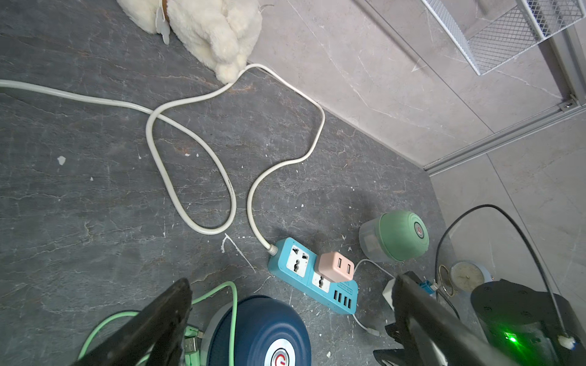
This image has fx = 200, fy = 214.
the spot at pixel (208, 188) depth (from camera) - 30.9 cm
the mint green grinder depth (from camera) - 36.9 cm
